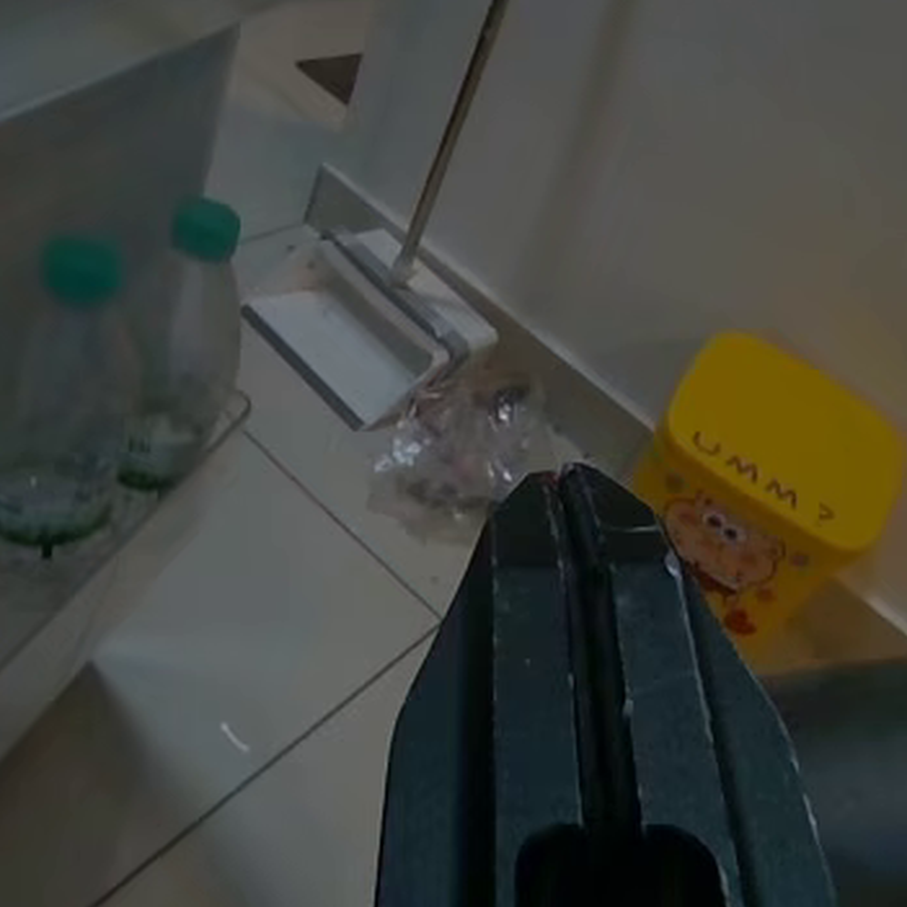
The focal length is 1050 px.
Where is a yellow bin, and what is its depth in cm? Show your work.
Pixel: (779, 469)
Edges: (670, 400), (845, 564)
Size in the image = √((845 - 670)² + (564 - 400)²) = 240 px
Actual size ≈ 19.8 cm
Distance = focal length × actual size / size in the image = 1050 × 19.8 / 240 = 86.6 cm
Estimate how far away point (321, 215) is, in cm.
113.6
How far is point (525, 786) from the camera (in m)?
0.07
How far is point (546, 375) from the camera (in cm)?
108.5
